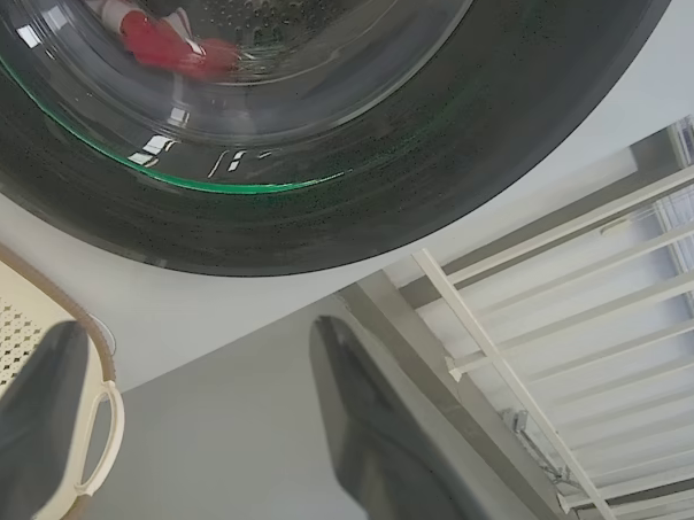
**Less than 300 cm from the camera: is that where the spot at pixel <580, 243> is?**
Yes

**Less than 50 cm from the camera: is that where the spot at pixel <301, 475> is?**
No

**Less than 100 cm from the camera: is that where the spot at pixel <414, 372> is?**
No

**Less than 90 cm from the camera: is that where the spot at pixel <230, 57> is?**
Yes

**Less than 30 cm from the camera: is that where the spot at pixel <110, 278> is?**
No

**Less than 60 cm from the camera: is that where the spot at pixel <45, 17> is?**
Yes

